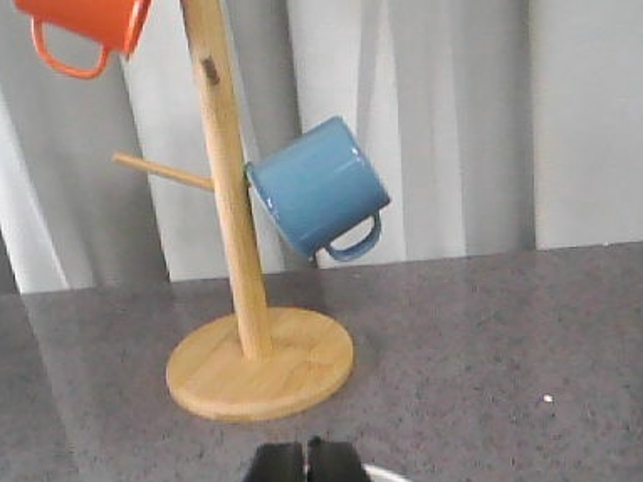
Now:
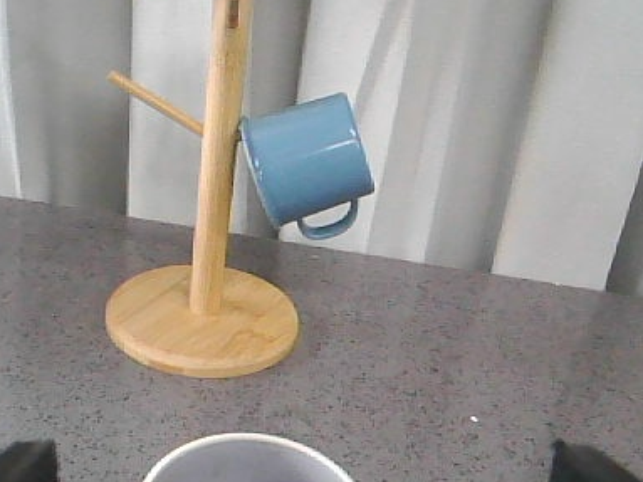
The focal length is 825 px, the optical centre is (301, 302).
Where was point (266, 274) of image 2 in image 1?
[312, 304]
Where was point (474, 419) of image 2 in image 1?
[547, 398]
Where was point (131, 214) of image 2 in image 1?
[173, 278]
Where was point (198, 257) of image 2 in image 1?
[239, 304]
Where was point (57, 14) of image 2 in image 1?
[61, 110]
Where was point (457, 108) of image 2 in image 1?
[459, 98]
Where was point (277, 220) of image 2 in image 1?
[305, 251]
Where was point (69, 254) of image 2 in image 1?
[122, 331]
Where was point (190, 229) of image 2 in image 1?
[227, 279]
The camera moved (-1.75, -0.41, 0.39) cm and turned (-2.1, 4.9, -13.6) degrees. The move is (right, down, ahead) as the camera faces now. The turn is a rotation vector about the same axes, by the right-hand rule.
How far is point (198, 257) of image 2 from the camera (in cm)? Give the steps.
In image 1: (239, 304)
Lens distortion: small
Corrected for the turn = (239, 304) rotated by (2.1, -4.9, 13.6) degrees = (173, 251)
Shift in x = 173 - 198 = -25 px
Pixels from centre = 173 - 301 = -128 px
Depth = (focal length * move right - pixels from centre * move ahead) / shift = (825 * (-1.75) - (-128) * 0.39) / (-25) = (-1443.75 - (-49.92)) / (-25) = -1393.83 / (-25) = 55.8 cm
